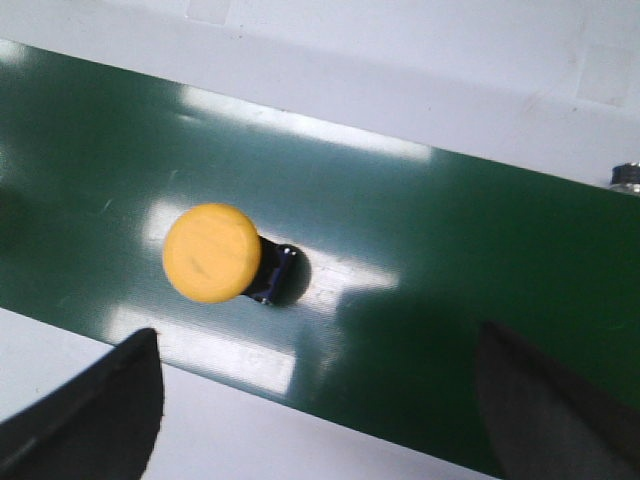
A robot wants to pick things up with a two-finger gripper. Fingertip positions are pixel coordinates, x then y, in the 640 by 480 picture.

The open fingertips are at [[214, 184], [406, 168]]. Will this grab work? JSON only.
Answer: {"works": false, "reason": "slips"}

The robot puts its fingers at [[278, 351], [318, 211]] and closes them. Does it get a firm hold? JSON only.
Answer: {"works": false, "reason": "slips"}

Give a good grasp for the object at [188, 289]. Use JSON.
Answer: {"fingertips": [[208, 327], [253, 192]]}

